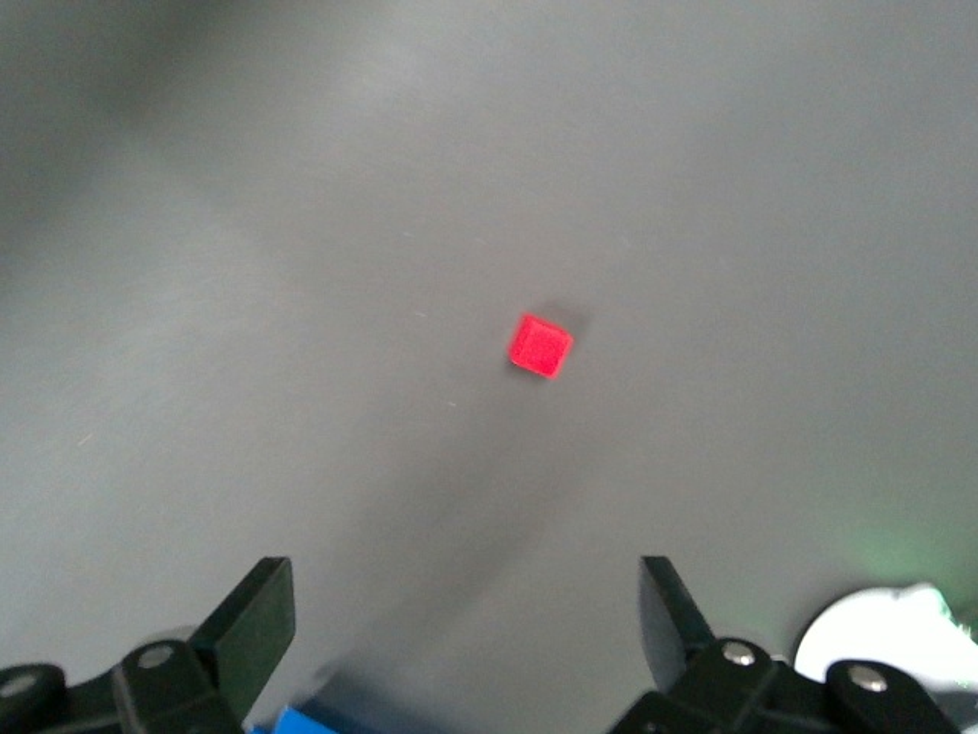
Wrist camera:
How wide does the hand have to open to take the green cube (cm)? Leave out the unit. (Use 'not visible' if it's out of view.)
not visible

